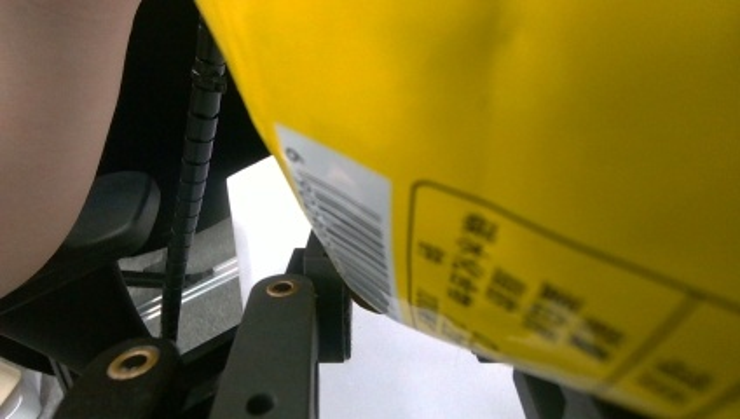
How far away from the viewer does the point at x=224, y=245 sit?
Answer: 128.4 cm.
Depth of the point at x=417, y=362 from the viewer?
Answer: 20.1 cm.
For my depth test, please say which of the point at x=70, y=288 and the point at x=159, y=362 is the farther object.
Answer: The point at x=70, y=288.
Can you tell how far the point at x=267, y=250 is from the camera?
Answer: 29.8 cm.
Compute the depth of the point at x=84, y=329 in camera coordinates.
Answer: 27.9 cm.
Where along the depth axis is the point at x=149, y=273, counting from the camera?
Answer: 117.8 cm.
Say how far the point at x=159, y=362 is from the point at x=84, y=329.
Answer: 28.2 cm.
